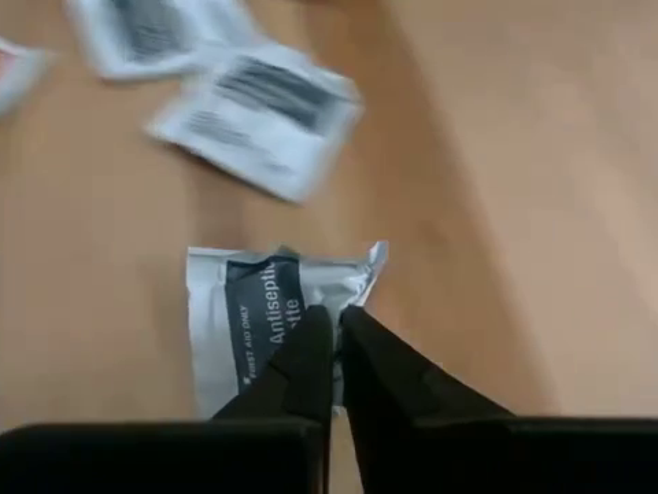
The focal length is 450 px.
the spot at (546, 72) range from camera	17 cm
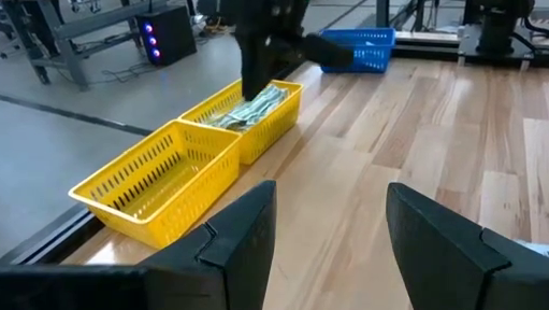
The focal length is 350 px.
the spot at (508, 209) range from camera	33 cm
